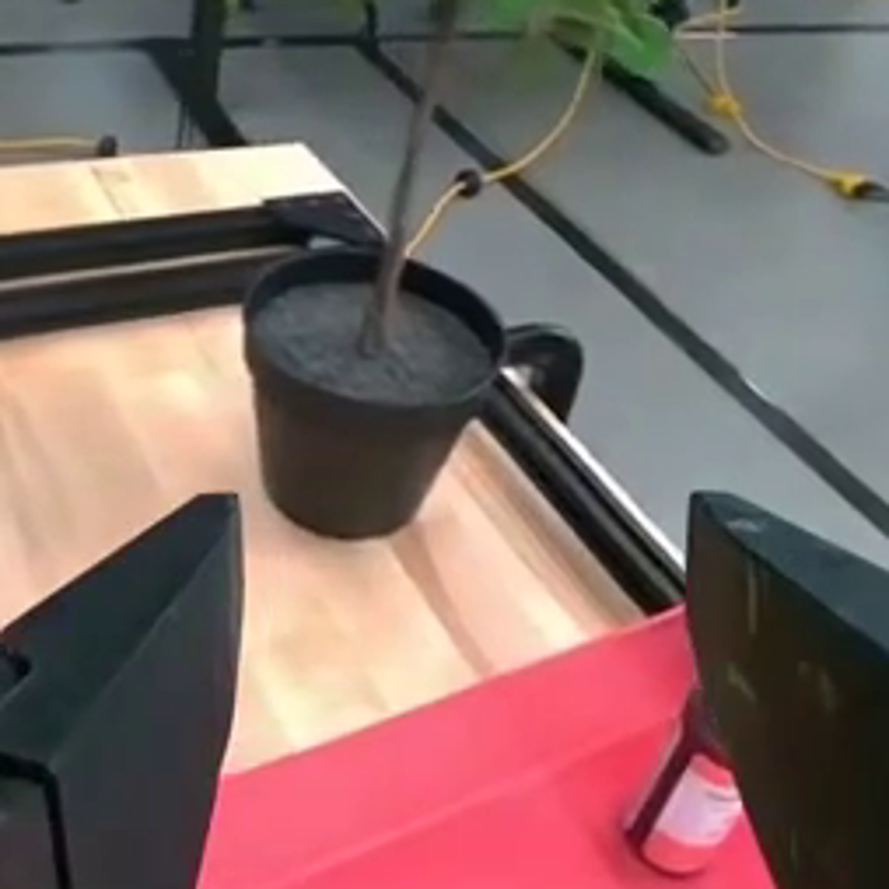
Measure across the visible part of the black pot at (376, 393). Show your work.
Real size ~ 13.4 cm
Edges: (363, 252), (398, 530)
Apparent size = sqrt((398 - 363)**2 + (530 - 252)**2) = 280 px
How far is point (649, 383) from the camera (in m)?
2.106
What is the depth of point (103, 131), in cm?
254.1
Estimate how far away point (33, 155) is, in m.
2.406
